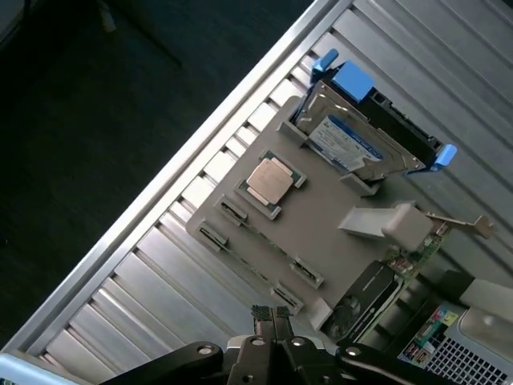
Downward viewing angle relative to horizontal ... 86°
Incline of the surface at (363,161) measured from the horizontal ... 90°
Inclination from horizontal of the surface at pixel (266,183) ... 2°
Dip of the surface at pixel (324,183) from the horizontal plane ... 1°
